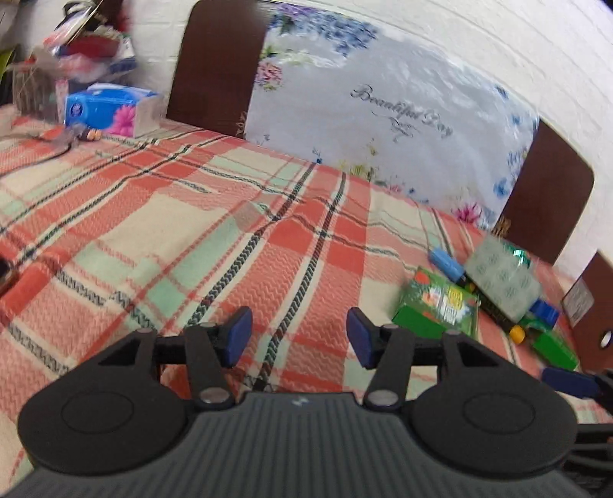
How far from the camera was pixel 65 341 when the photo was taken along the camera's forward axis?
103 mm

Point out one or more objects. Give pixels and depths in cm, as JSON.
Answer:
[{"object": "green printed box", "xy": [441, 307], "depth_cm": 18.8}, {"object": "grey-green packet", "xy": [502, 280], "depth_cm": 20.5}, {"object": "floral board", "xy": [383, 115], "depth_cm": 39.1}, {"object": "blue tissue pack", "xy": [111, 109], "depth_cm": 29.1}, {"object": "plaid tablecloth", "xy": [192, 238], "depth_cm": 19.5}]

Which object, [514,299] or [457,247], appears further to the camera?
[457,247]

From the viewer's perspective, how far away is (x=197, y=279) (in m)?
0.173

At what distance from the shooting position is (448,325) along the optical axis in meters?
0.173

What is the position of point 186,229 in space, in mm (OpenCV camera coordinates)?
(-83, -12, 200)

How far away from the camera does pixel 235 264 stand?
7.70 inches

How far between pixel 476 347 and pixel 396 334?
3.0cm

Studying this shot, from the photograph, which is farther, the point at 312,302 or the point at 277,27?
the point at 277,27

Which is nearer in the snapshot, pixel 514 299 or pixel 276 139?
pixel 514 299

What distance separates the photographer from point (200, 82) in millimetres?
421

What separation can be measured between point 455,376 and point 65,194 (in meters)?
0.295

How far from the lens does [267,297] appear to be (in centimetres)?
17.9

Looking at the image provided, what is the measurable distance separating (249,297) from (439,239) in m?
0.255

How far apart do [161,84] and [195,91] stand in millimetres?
87

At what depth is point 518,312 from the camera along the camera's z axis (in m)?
0.202

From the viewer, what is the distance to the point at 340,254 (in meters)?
0.239

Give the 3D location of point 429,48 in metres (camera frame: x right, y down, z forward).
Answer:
(0.202, -0.303, 0.326)
